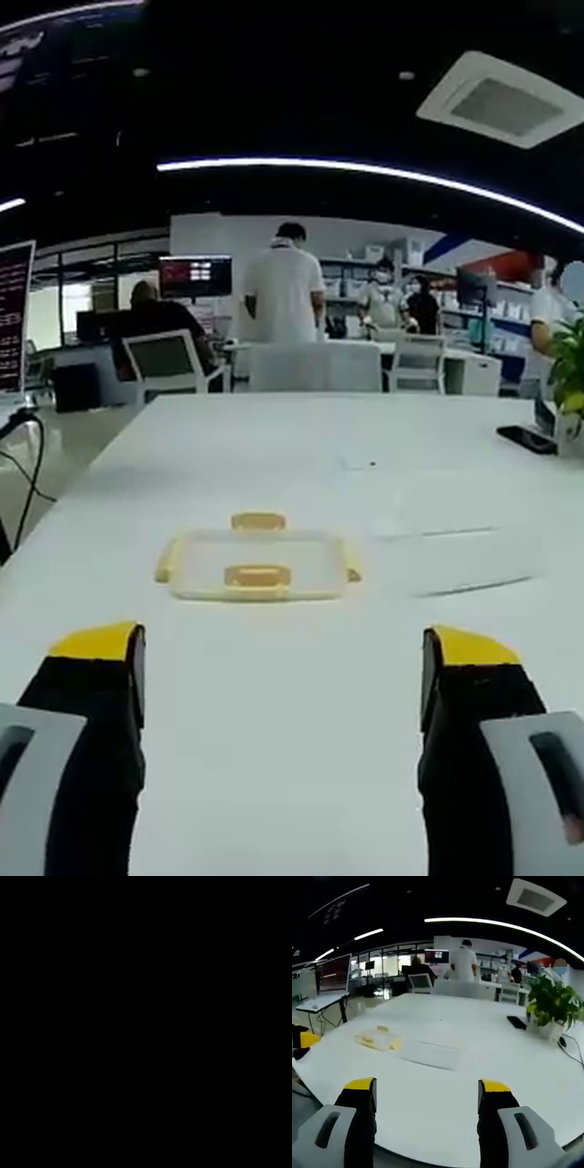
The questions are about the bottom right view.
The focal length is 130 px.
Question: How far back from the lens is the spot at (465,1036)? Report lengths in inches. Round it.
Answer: Seen from the camera, the spot at (465,1036) lies at a depth of 20 in.

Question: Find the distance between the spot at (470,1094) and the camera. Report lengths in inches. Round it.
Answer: From the look of it, the spot at (470,1094) is 10 in from the camera.

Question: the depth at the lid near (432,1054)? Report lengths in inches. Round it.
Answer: The camera is separated from the lid near (432,1054) by 16 in.

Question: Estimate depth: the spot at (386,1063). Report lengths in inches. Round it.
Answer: The depth of the spot at (386,1063) is 14 in.

